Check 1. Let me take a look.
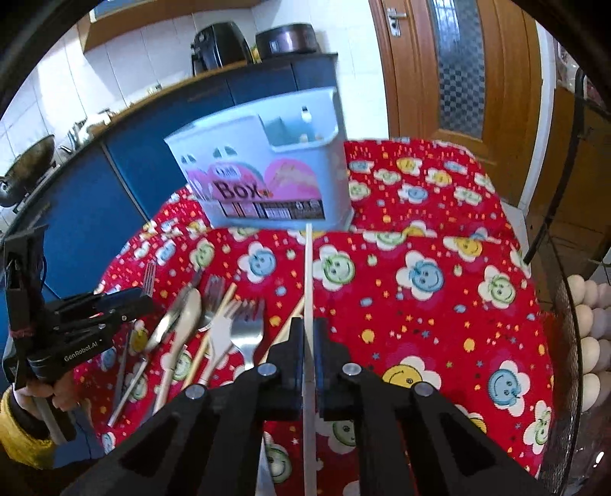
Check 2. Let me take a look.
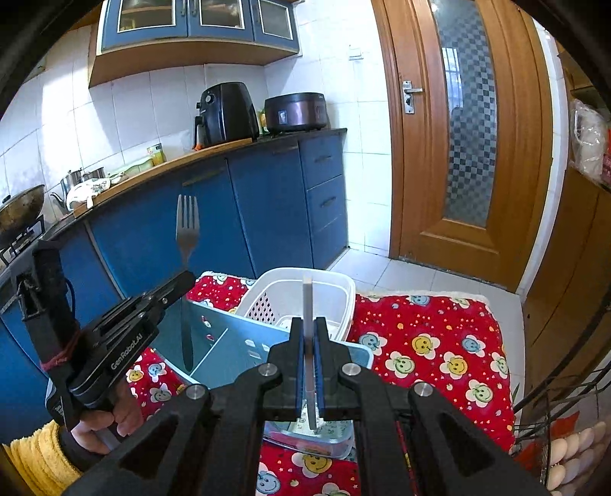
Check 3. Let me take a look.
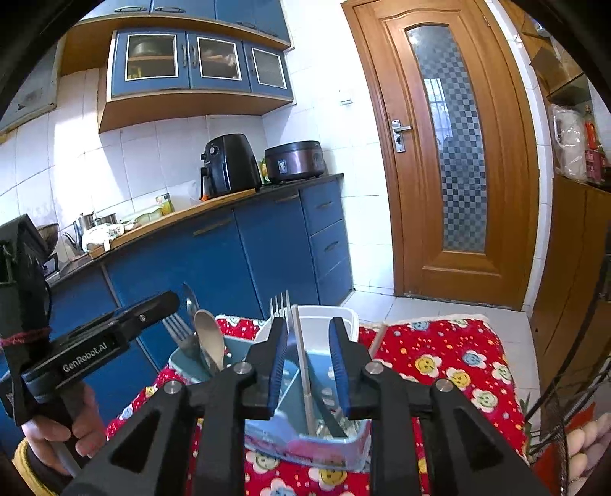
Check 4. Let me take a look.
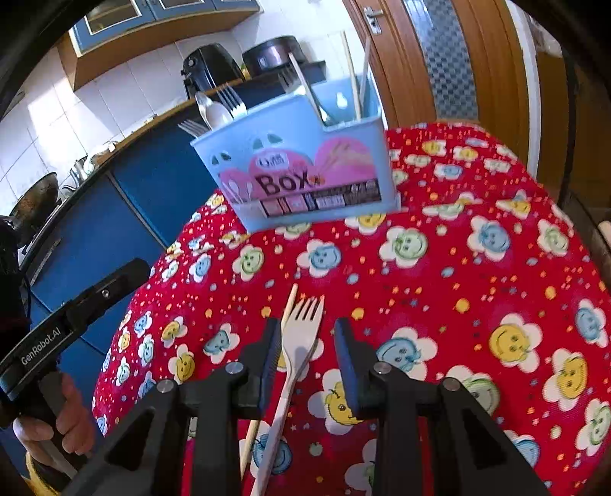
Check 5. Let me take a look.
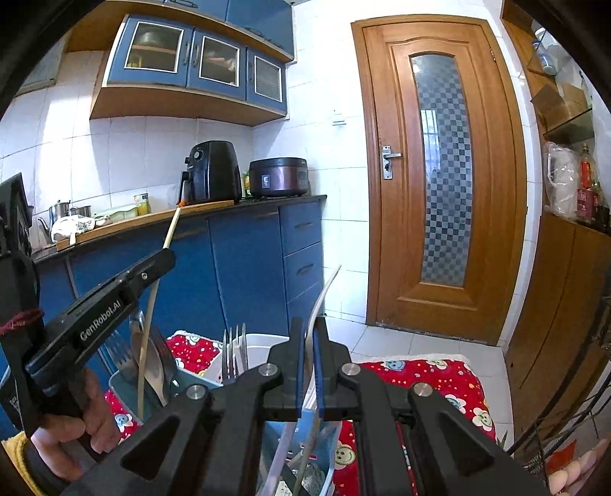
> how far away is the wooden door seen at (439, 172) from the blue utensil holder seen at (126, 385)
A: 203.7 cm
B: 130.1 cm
B: 130.1 cm
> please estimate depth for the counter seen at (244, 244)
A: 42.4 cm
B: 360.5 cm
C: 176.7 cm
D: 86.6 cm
D: 86.6 cm
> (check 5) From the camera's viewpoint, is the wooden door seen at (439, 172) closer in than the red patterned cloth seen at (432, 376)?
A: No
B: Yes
A: No
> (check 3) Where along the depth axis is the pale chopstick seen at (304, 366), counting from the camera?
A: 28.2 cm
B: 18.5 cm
B: 18.5 cm
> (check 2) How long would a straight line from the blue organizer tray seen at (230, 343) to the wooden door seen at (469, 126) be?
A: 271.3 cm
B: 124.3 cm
B: 124.3 cm
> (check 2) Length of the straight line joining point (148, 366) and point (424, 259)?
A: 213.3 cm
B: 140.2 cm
B: 140.2 cm
